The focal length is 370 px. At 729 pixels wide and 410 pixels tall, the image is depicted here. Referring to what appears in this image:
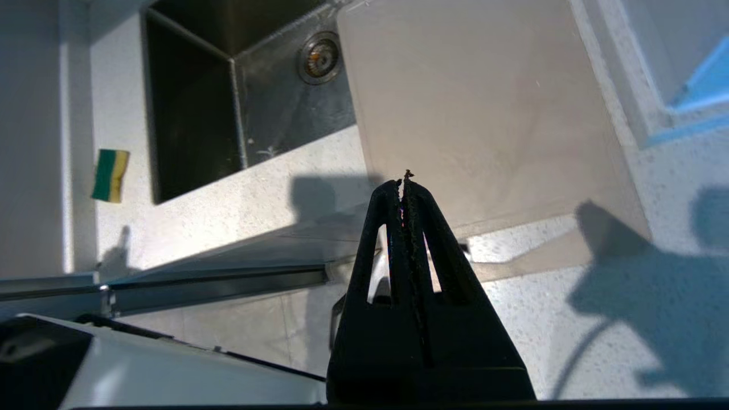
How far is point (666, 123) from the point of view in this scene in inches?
11.37

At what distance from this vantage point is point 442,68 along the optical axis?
1.318 feet

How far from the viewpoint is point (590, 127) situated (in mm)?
337

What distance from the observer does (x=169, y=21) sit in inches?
28.78

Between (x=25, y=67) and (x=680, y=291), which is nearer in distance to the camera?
(x=680, y=291)

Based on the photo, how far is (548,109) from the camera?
1.161 ft

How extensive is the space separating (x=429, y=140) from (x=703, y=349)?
29.7 centimetres

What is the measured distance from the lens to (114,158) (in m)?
0.66

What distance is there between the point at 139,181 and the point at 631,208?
0.70 m

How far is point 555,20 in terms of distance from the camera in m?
0.35

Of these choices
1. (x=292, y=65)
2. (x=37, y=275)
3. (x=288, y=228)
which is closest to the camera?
(x=288, y=228)

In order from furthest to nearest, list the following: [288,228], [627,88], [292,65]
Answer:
1. [292,65]
2. [288,228]
3. [627,88]

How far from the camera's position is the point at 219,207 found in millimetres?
529

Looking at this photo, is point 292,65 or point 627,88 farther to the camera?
point 292,65

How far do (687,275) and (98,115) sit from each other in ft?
3.08

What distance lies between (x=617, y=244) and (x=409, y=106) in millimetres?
246

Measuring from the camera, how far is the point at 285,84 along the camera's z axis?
0.80 m

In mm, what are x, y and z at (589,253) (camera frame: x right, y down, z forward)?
(206, 43, 336)

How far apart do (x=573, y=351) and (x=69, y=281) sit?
2.558ft

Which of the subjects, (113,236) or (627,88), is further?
(113,236)

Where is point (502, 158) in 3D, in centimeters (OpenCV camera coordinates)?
(13.8, -4.9, 37.0)

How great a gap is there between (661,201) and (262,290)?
3.281 ft

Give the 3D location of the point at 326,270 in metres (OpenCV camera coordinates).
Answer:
(-0.146, 0.241, 1.398)
